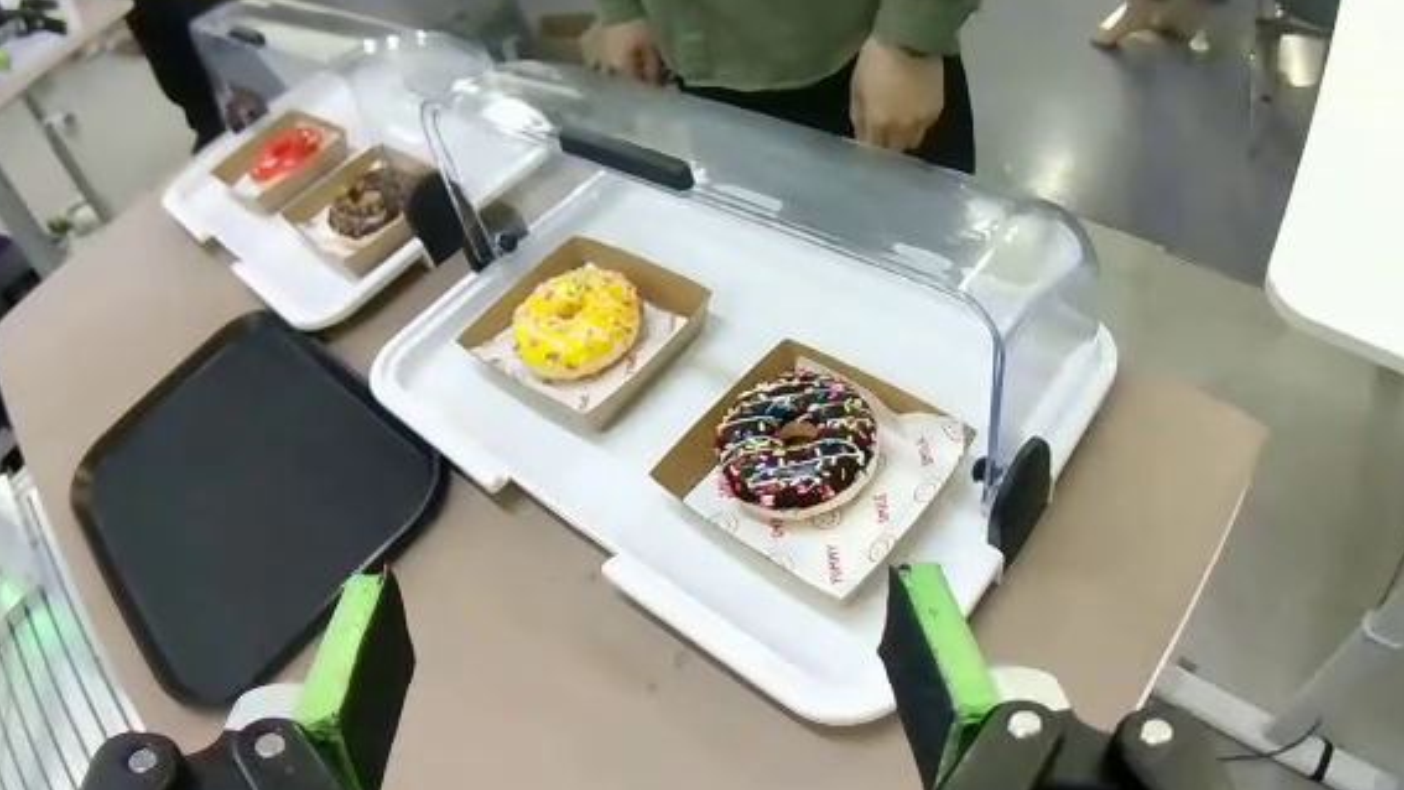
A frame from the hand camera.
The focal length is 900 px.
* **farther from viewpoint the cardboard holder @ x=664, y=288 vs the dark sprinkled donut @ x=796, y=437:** The cardboard holder.
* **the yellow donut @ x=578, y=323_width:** 0.09 metres.
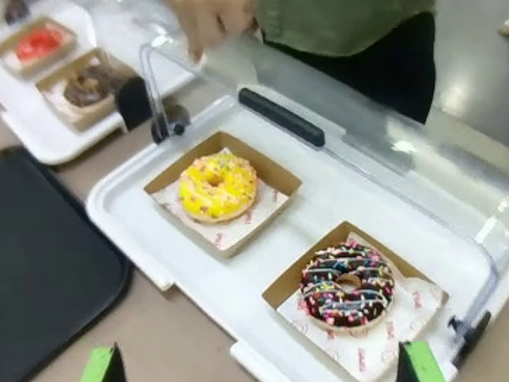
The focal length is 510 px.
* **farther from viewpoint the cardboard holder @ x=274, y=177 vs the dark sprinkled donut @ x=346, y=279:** The cardboard holder.
